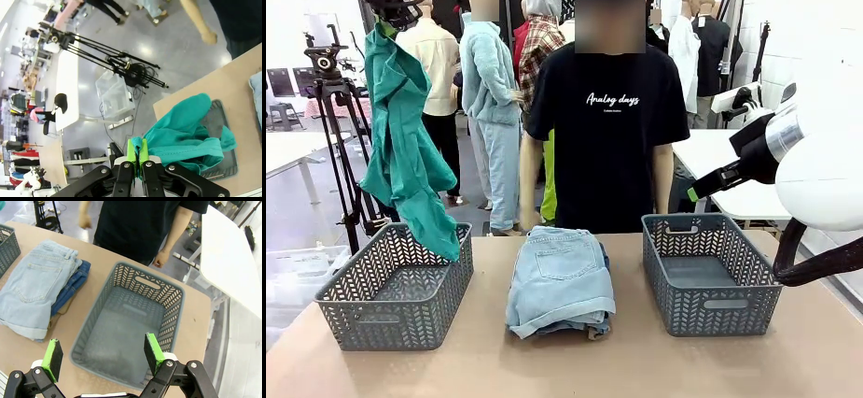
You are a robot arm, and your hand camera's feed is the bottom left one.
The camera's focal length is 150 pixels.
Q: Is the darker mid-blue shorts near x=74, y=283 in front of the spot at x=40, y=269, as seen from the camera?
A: No
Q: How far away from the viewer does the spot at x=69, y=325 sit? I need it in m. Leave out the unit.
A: 0.430
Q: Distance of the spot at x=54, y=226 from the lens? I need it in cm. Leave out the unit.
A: 168.0
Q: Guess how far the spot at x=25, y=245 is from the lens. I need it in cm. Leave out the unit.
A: 50.9
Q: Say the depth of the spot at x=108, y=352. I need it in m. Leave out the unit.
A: 0.419
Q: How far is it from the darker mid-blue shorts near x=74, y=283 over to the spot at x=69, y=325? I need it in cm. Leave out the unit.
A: 13.2
